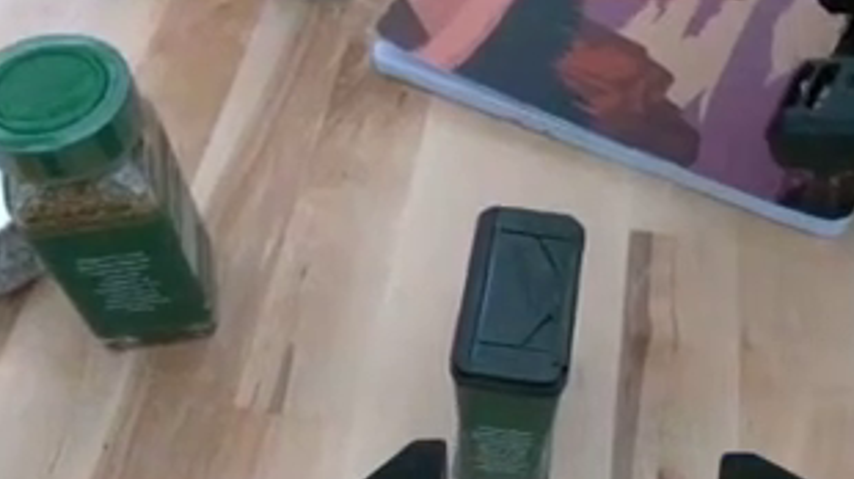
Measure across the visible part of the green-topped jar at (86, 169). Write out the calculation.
Physical size ≈ 11.2 cm
Endpoints: (23, 42), (172, 340)
Size in the image = sqrt((172 - 23)^2 + (340 - 42)^2) = 333 px
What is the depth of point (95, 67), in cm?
24.8
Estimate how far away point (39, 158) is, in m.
0.24
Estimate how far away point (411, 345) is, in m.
0.33
